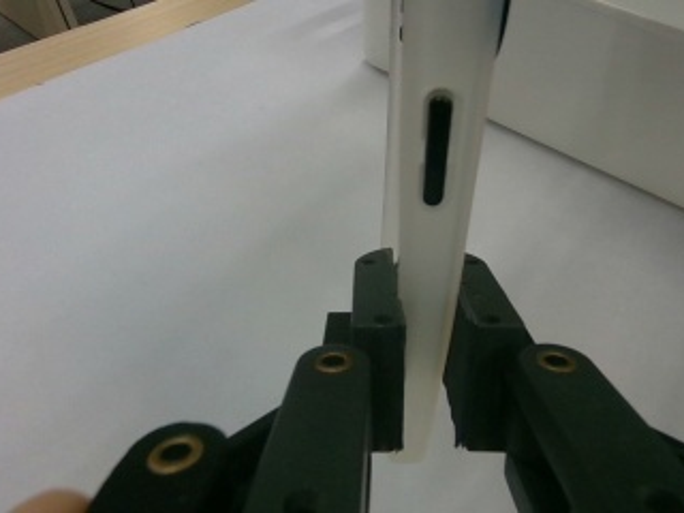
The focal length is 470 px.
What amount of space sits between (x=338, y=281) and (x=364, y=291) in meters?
0.145

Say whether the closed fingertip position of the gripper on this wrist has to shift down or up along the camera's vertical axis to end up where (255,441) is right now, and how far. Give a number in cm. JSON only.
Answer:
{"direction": "down", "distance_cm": 1.9}

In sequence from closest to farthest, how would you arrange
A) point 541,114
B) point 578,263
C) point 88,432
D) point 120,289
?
point 88,432 → point 120,289 → point 578,263 → point 541,114

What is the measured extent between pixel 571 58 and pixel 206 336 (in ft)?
0.807

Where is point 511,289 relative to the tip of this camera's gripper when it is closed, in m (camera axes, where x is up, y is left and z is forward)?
(-0.010, -0.069, 0.121)

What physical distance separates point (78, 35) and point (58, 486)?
1.225ft

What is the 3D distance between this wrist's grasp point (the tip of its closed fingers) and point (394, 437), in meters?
0.040

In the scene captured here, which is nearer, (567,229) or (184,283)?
(184,283)

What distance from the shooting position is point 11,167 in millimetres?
272

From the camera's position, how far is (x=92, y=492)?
171 millimetres

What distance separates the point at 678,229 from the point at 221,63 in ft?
1.100

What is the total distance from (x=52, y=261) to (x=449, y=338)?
0.216 metres

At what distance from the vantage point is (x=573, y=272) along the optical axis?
243 millimetres

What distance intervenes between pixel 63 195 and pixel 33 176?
0.97 inches

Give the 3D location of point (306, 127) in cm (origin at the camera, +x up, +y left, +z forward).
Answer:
(8.6, 2.3, 31.2)

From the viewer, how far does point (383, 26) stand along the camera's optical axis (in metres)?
0.323

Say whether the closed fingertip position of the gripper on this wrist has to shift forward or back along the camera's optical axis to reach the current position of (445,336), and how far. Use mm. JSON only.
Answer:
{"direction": "back", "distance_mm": 26}

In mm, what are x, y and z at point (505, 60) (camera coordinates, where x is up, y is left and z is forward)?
(122, -102, 280)

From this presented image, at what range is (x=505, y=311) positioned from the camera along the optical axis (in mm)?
81

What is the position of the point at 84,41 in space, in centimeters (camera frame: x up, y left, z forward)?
(17.7, 21.1, 39.7)

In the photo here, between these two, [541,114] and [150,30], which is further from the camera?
[150,30]

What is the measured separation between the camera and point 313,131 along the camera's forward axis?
1.018 feet

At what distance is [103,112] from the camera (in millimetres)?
310

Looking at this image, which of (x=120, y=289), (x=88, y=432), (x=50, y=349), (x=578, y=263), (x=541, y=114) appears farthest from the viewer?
(x=541, y=114)

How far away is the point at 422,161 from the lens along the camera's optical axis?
67mm

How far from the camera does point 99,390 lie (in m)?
0.194
